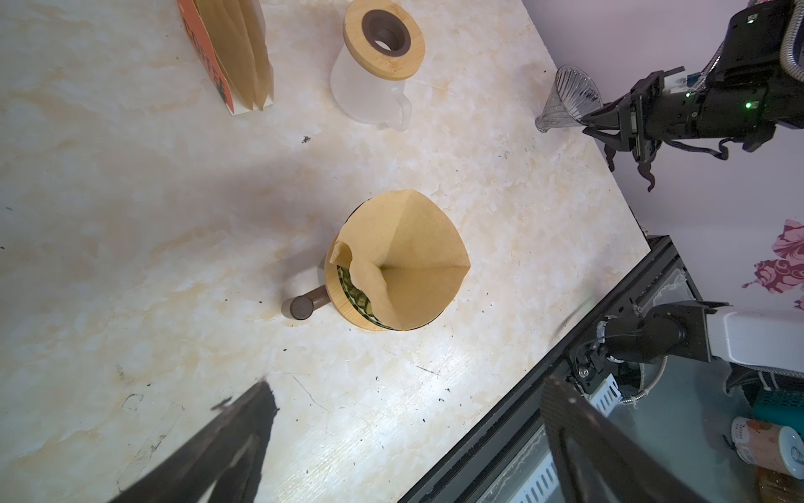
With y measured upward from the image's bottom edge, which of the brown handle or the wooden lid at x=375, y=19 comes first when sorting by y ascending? the brown handle
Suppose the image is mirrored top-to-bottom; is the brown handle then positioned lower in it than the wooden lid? no
